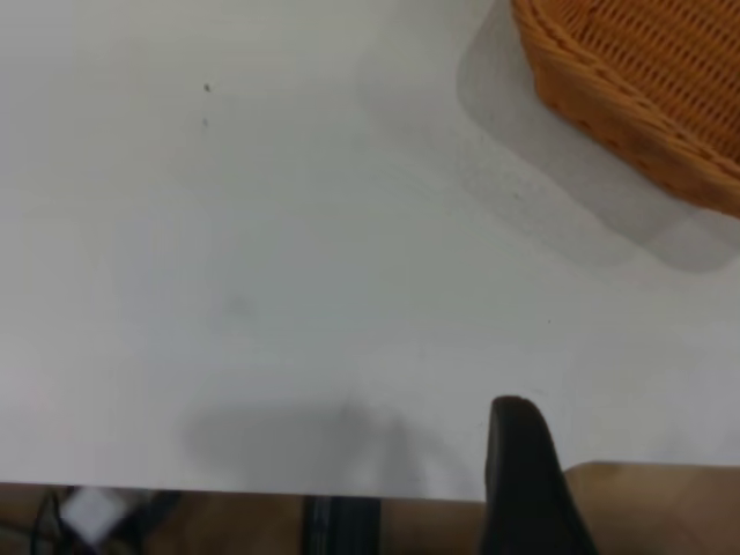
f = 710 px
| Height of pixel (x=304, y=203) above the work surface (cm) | 0.0 |
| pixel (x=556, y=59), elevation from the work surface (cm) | 9.1 |
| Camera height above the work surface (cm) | 39.5 |
